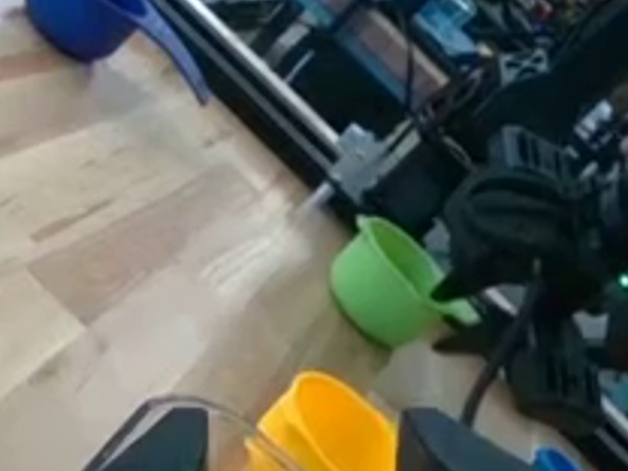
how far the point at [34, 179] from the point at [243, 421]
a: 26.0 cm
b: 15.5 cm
b
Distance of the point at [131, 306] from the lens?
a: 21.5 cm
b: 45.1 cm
b
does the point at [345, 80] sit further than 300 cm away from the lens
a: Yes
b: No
b
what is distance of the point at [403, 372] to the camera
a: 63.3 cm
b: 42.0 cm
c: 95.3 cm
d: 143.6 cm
a
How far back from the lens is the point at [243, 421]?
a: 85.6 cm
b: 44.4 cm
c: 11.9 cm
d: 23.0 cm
b
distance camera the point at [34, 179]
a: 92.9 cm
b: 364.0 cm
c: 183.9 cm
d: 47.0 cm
d
